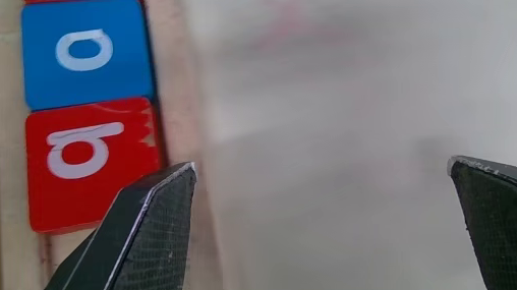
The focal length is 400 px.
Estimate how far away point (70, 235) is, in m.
0.098
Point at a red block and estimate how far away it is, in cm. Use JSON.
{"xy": [90, 150], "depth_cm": 10.1}
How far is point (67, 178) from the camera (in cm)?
9.8
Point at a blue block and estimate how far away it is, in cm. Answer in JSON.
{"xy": [85, 48], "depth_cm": 10.8}
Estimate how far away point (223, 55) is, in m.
0.120
